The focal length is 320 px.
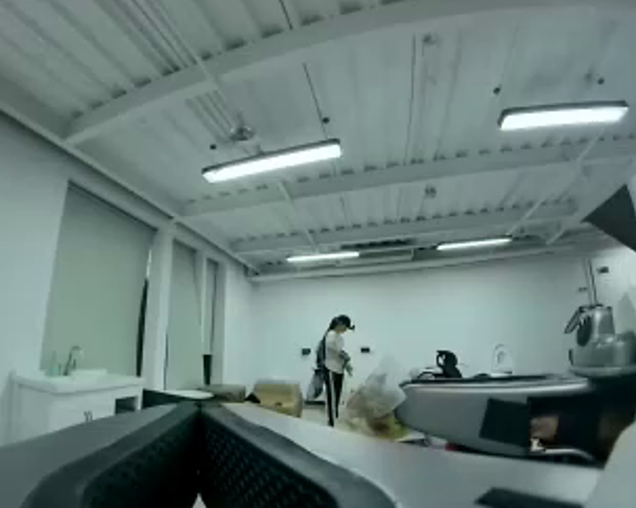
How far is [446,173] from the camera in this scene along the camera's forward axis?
3333mm

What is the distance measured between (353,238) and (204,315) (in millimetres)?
2525

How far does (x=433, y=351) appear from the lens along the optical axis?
5534 millimetres

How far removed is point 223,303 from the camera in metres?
4.768

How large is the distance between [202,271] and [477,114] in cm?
387.0

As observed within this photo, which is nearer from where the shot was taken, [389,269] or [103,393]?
[103,393]

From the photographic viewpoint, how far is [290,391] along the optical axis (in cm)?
370.4

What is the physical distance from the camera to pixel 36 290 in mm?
1697

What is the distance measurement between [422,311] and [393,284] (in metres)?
0.678

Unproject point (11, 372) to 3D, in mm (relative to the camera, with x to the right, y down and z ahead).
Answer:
(-1994, 879, 1396)

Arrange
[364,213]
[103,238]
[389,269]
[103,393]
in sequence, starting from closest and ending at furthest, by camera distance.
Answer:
1. [103,393]
2. [103,238]
3. [364,213]
4. [389,269]

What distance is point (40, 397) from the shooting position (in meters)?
1.355

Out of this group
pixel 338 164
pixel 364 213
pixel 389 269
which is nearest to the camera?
pixel 338 164

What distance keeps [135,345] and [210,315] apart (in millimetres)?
1711

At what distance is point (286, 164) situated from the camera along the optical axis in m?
2.492

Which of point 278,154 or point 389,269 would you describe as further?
point 389,269

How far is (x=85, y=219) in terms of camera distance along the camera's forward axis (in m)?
2.376

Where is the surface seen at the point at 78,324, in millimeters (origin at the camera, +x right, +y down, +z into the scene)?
(-2026, 659, 2176)

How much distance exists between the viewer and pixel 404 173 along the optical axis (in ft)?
11.109

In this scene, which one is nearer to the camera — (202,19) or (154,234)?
(202,19)

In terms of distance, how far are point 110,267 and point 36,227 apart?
3.296 ft

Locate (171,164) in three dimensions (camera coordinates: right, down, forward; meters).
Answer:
(-1.412, -0.911, 2.829)

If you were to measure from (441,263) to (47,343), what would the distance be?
5702 mm
